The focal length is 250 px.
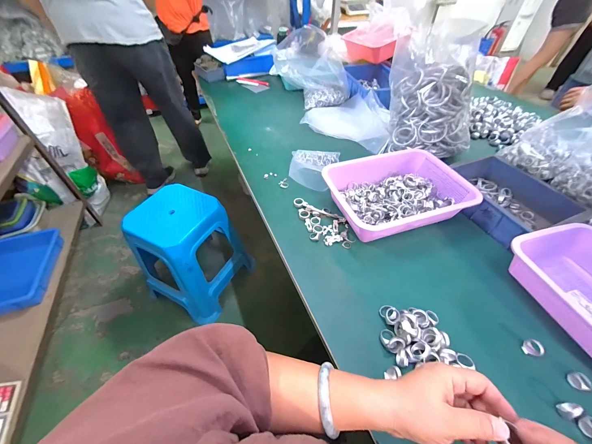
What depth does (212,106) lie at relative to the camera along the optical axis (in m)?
1.01

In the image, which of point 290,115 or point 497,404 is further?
point 290,115

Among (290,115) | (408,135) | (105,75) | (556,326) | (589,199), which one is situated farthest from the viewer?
(105,75)

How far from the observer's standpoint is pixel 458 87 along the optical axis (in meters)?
0.63

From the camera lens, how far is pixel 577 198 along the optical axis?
515 millimetres

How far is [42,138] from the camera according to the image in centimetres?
119.0

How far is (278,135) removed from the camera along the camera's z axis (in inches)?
33.71

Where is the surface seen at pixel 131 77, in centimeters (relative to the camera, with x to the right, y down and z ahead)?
(-83.3, -73.0, 126.4)

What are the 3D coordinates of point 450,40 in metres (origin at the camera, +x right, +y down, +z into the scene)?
(0.371, -0.434, 0.599)

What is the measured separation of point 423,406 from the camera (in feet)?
0.75

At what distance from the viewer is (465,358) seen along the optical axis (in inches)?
15.07

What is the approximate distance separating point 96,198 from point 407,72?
173.2 cm

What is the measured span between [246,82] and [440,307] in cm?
117.4

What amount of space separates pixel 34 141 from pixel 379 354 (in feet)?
5.47

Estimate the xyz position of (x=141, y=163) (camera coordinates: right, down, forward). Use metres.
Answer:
(-0.972, -0.368, 1.568)

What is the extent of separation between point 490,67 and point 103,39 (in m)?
2.17

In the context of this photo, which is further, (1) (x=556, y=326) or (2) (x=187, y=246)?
(2) (x=187, y=246)

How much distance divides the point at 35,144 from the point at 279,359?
5.179 feet

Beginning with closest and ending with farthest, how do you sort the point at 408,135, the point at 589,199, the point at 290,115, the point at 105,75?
the point at 589,199 < the point at 408,135 < the point at 290,115 < the point at 105,75

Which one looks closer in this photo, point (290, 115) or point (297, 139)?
point (297, 139)

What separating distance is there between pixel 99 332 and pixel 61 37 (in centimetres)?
132.2

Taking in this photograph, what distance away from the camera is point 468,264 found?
501 millimetres

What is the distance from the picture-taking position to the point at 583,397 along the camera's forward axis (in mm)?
352
